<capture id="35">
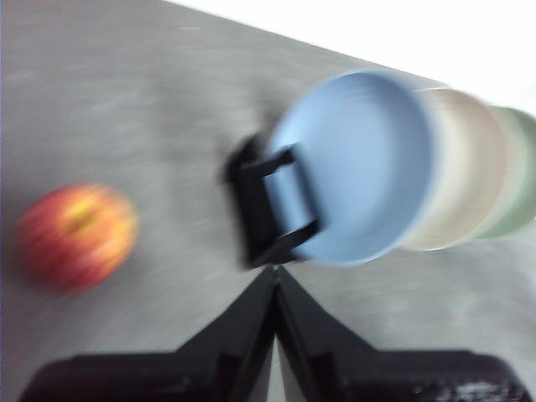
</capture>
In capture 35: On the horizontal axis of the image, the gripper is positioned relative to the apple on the right.
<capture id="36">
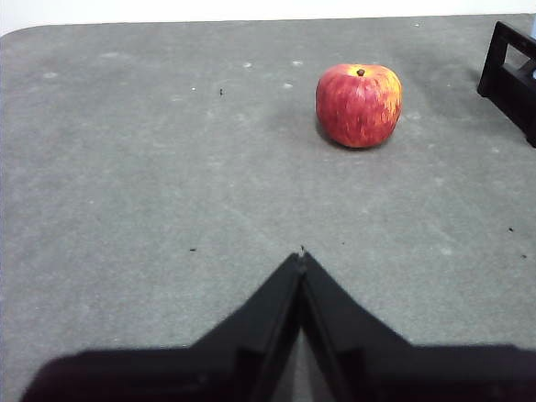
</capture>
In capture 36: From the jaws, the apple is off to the right as seen in the photo.
